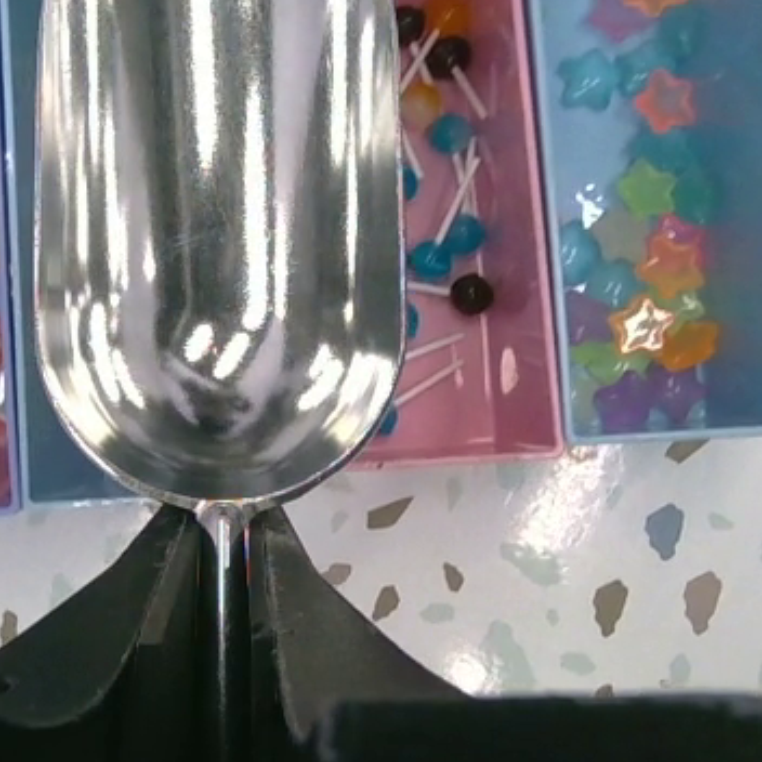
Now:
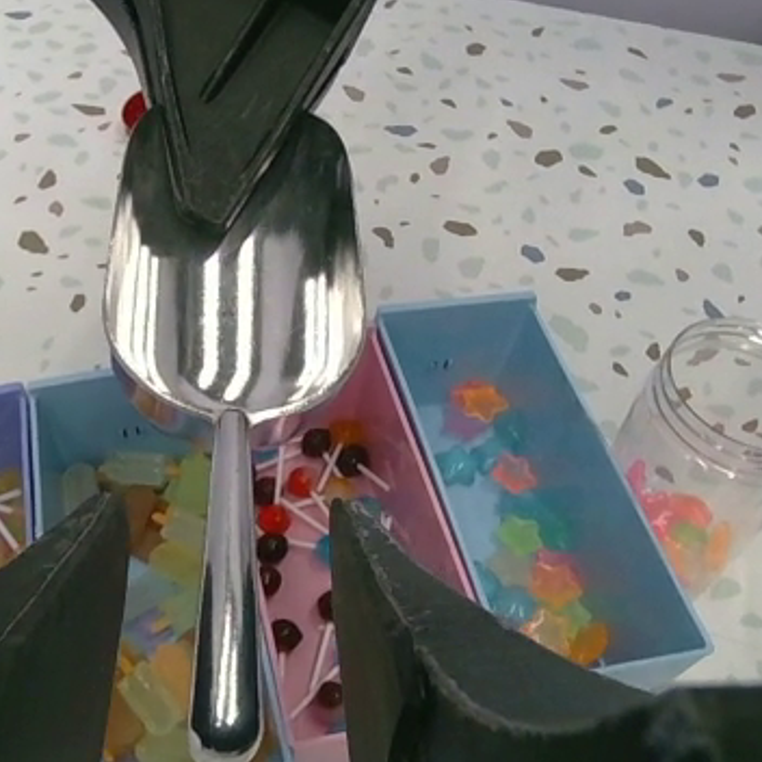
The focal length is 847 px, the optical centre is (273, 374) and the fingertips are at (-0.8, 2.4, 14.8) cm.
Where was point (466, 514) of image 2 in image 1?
[583, 151]
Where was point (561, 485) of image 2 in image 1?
[727, 127]
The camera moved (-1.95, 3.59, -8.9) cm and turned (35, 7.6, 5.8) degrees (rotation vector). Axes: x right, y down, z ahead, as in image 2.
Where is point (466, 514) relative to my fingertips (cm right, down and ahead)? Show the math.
Match in image 1: (583, 151)
Lens distortion: small
With the camera's turn undone = (583, 151) rotated by (-35, -7.6, -5.8) degrees = (466, 660)
Disparity in y = 660 - 514 = 146 px
Pixels from centre = 660 - 374 = 286 px
Depth = (focal length * move down - pixels from centre * move ahead) / disparity = (847 * 3.59 - 286 * (-8.9)) / 146 = (3040.73 - (-2545.4)) / 146 = 5586.13 / 146 = 38.3 cm
Right of the camera = (x - centre x) * depth / focal length = (466 - 273) * 38.3 / 847 = 8.7 cm
Down from the camera = (y - centre y) * depth / focal length = (514 - 374) * 38.3 / 847 = 6.3 cm
From the fingertips = (right, down, depth) - fingertips = (8.7, 6.3, 38.3) - (-0.8, 2.4, 14.8) = (9.5, 3.9, 23.5) cm
Would closing now pinch that exact spot? no
